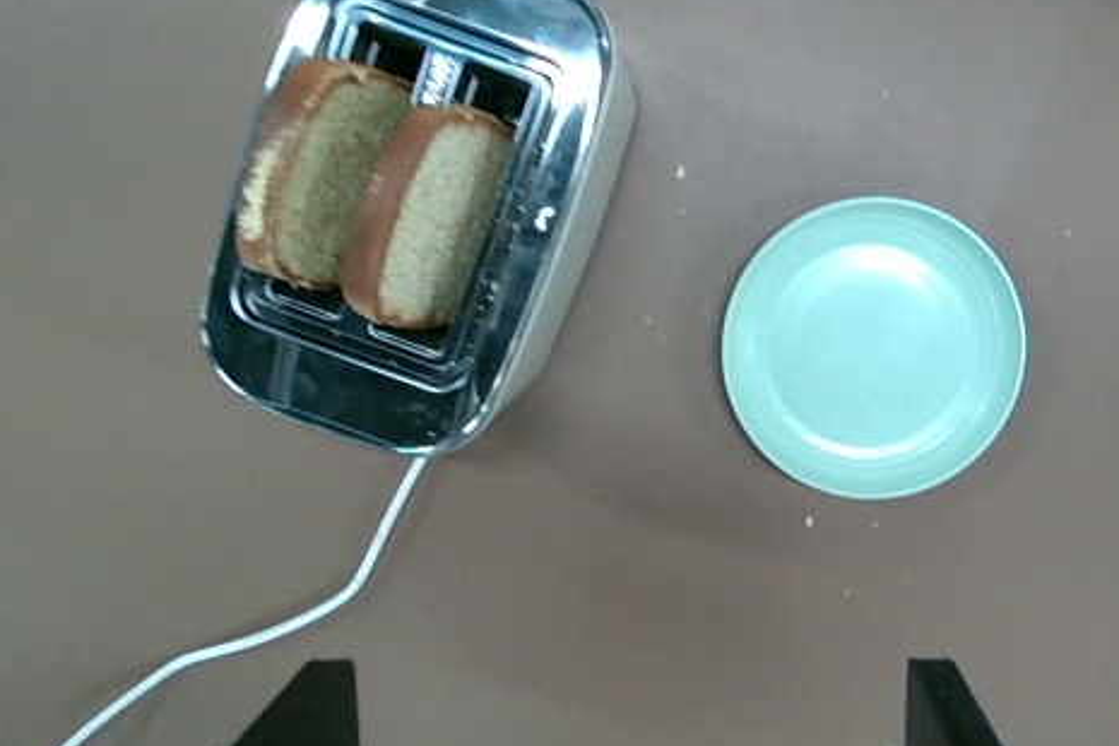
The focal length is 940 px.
| width of the mint-green plate | 199 mm. |
| distance from camera to the mint-green plate | 624 mm. |
